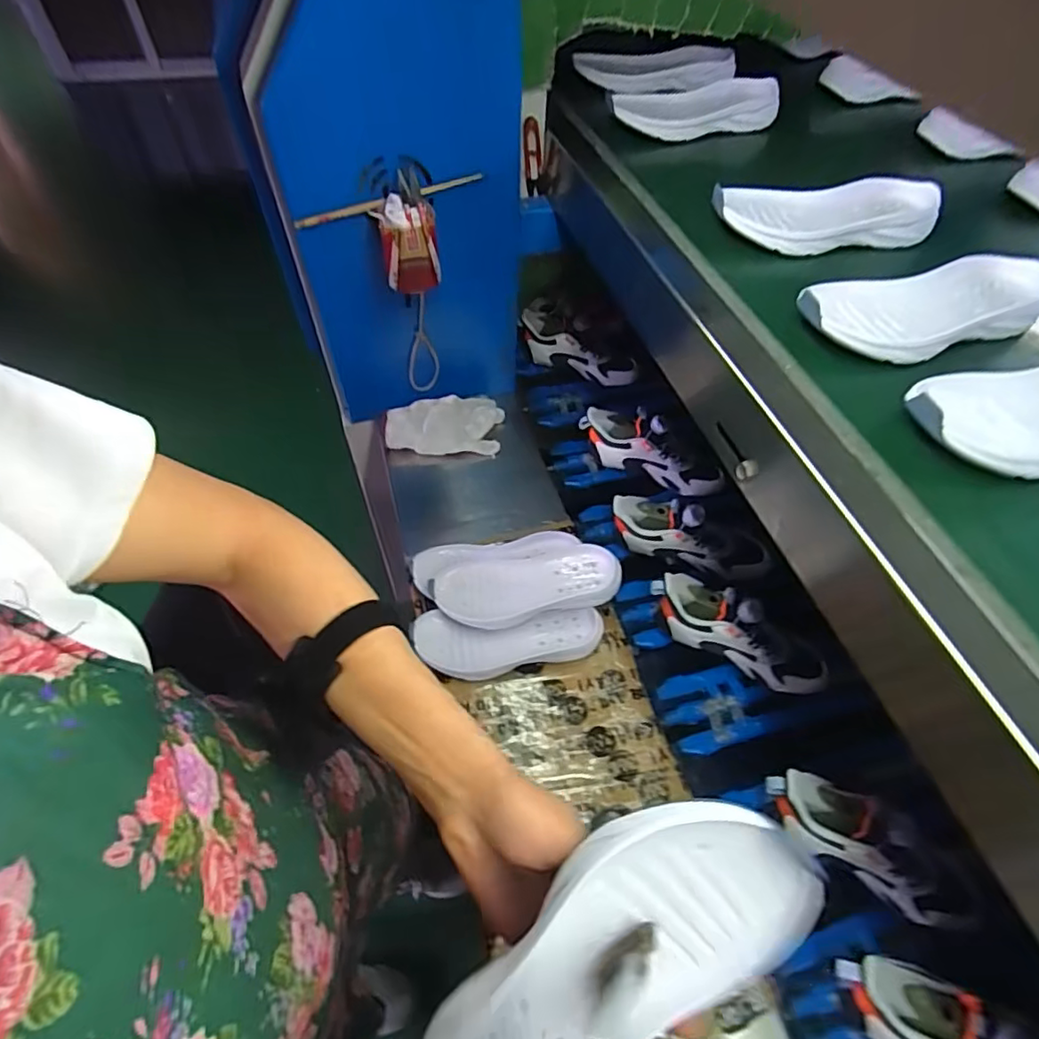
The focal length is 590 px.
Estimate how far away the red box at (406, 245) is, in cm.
68.8
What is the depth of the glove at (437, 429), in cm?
90.1
